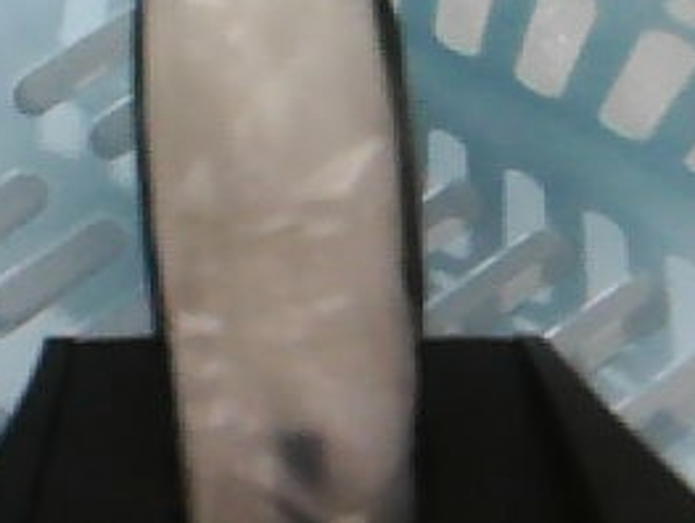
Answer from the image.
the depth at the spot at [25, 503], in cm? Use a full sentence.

The distance between the lens and the spot at [25, 503] is 9 centimeters.

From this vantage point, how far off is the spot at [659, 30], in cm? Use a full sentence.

Measured from the camera, the spot at [659, 30] is 22 centimeters away.

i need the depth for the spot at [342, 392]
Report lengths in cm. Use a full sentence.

The range from the camera to the spot at [342, 392] is 9 centimeters.

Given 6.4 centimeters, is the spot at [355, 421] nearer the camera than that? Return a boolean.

false

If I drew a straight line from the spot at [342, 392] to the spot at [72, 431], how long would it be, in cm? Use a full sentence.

Measured in 3D, the distance from the spot at [342, 392] to the spot at [72, 431] is 2 centimeters.

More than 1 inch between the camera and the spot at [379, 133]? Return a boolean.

true

